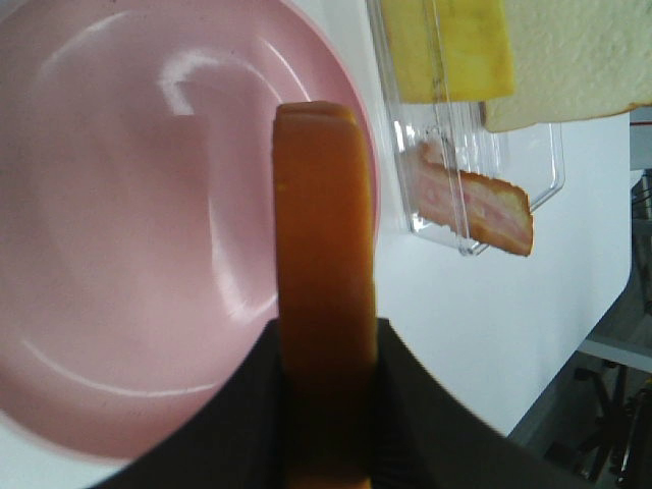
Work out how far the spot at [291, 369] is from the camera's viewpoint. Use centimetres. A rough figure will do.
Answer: 9 cm
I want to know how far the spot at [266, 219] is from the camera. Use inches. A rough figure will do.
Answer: 11 in
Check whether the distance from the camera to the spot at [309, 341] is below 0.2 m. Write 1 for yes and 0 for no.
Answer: 1
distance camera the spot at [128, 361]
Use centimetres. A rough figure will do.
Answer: 23 cm
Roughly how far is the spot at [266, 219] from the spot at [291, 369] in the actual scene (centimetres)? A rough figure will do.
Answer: 18 cm
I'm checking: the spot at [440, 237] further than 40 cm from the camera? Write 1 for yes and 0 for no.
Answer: 0
